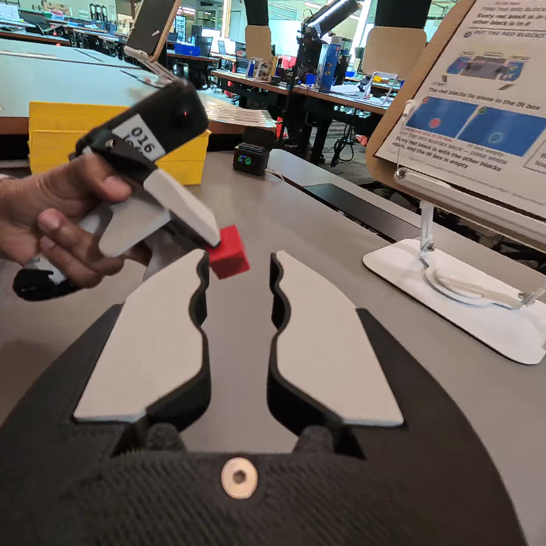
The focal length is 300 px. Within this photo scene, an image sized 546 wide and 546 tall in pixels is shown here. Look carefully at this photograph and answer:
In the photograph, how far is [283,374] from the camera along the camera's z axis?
0.075 meters

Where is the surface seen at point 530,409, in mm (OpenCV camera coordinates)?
(235, 126, 310)

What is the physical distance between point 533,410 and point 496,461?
86 millimetres

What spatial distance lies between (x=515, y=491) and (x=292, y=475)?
286 millimetres

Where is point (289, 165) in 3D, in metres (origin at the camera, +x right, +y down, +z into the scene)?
(0.036, -0.291, 0.814)

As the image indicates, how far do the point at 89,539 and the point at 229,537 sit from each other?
2.0 cm

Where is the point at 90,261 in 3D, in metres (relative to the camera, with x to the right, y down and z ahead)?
(-0.130, -0.009, 0.198)

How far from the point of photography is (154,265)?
211mm

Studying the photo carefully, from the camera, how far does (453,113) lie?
1.160ft

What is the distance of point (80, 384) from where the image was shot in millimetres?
65

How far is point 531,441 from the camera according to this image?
28.2 centimetres

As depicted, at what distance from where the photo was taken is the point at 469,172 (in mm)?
338

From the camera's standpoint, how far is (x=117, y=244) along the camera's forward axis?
0.161 meters

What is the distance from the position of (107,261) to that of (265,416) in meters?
0.173

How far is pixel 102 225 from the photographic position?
19.6cm

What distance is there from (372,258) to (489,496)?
1.438 feet

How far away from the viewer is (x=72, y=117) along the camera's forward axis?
21.86 inches

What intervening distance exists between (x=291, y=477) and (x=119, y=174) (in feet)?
0.616
